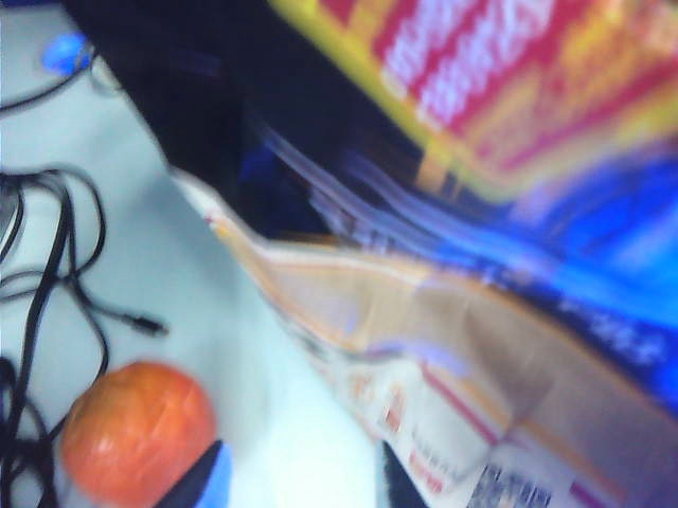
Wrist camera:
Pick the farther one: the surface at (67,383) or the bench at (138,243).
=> the bench at (138,243)
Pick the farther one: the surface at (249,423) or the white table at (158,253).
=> the white table at (158,253)
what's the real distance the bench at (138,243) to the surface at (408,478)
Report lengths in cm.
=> approx. 33.8cm
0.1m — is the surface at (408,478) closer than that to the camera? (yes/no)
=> yes
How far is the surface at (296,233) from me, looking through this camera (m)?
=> approx. 0.188m
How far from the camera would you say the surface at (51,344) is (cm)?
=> approx. 32.7cm
